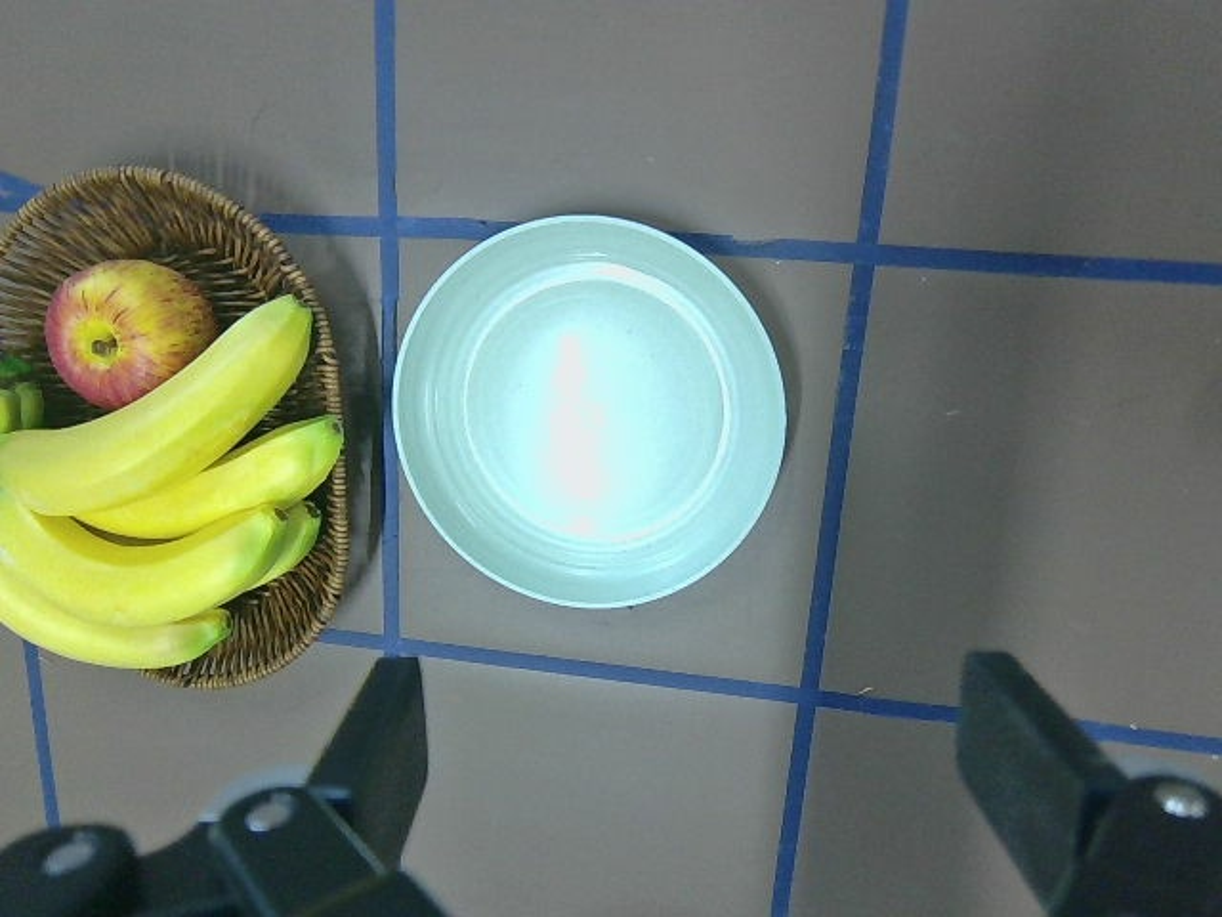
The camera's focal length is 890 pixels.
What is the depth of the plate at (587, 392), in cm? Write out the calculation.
Actual size ≈ 19.5 cm
Edge pixels: (589, 216), (589, 606)
Size in pixels = 606 - 216 = 390 px
Depth = focal length * actual size / size in pixels = 890 * 19.5 / 390 = 44.5 cm
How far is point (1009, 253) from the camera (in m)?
0.413
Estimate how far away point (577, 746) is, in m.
0.515
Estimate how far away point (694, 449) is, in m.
0.450
